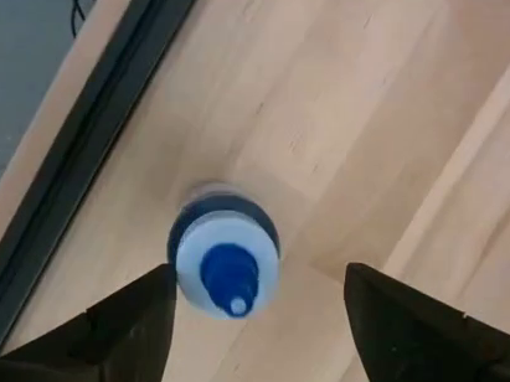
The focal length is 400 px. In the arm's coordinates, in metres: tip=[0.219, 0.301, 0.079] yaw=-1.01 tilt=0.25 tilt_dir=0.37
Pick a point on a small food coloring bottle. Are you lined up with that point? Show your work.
Small food coloring bottle: pixel (225, 252)
Where the gripper would land: (265, 280)
Offset right in the image ≈ -0.011 m
Offset up in the image ≈ 0.011 m
Image right, in the arm's axes = (cos(yaw), sin(yaw)) = (cos(-1.01), sin(-1.01)) = (0.532, -0.847)
Image up, in the arm's axes = (-sin(yaw), cos(yaw)) = (0.847, 0.532)
Move = offset right × image right + offset up × image up = -0.011 × (0.532, -0.847) + 0.011 × (0.847, 0.532) = (0.003, 0.015) m
Target = tip + move = (0.219, 0.301) + (0.003, 0.015) = (0.222, 0.316) m
Distance to move = √(0.003² + 0.015²) = 0.015 m
Lined up (within 0.02 m)? 0.015 < 0.02, so yes
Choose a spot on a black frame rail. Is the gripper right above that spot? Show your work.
Black frame rail: pixel (63, 169)
Where the gripper would land: (265, 280)
Offset right in the image ≈ -0.076 m
Offset up in the image ≈ 0.031 m
Image right, in the arm's axes = (cos(yaw), sin(yaw)) = (cos(-1.01), sin(-1.01)) = (0.532, -0.847)
Image up, in the arm's axes = (-sin(yaw), cos(yaw)) = (0.847, 0.532)
Move = offset right × image right + offset up × image up = -0.076 × (0.532, -0.847) + 0.031 × (0.847, 0.532) = (-0.014, 0.081) m
Target = tip + move = (0.219, 0.301) + (-0.014, 0.081) = (0.205, 0.382) m
Distance to move = √((-0.014)² + 0.081²) = 0.082 m
Lined up (within 0.02 m)? 0.082 ≥ 0.02, so no
